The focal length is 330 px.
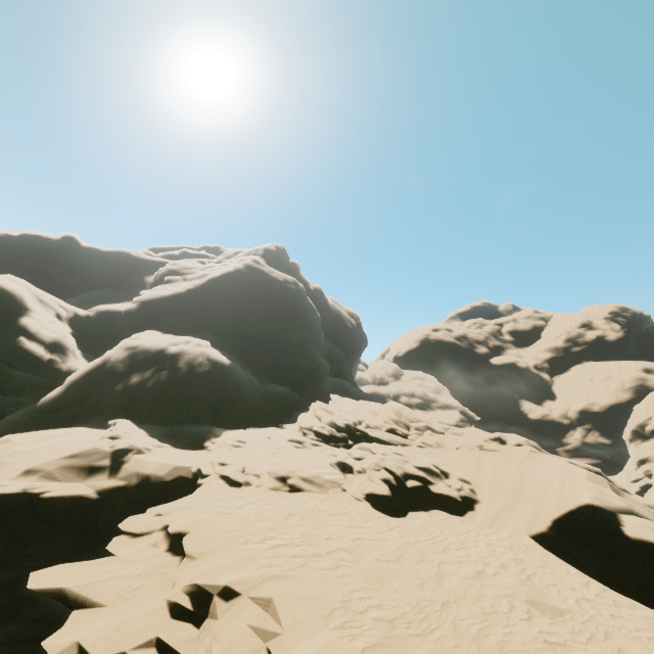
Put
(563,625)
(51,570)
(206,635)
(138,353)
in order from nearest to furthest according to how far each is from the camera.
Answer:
1. (206,635)
2. (563,625)
3. (51,570)
4. (138,353)

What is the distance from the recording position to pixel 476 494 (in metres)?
12.3

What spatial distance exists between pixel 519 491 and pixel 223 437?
633 inches

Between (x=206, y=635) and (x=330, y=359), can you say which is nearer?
(x=206, y=635)

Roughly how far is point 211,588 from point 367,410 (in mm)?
18699

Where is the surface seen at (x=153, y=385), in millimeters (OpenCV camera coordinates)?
(-11868, 4026, 22406)

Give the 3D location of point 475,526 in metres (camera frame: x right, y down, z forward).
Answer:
(4.54, 6.10, 9.98)

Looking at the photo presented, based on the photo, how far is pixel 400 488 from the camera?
1308 cm

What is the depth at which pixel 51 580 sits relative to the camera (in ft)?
17.6

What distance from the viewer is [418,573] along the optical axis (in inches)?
248

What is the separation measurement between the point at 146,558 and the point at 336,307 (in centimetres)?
6389

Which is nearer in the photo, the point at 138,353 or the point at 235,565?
the point at 235,565

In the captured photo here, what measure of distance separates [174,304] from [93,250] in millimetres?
20242

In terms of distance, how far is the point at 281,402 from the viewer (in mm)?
31984

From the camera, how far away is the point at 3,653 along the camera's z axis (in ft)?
41.0

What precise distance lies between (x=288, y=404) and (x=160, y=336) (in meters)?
13.4

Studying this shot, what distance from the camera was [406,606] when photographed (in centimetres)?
479

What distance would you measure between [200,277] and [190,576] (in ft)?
127

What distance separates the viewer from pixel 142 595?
5.46m

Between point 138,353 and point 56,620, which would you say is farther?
point 138,353

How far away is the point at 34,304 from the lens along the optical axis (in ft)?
79.4

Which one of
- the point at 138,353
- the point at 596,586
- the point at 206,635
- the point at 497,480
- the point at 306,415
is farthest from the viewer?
the point at 138,353

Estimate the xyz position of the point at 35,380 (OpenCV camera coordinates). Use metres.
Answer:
(-21.20, 3.90, 23.77)
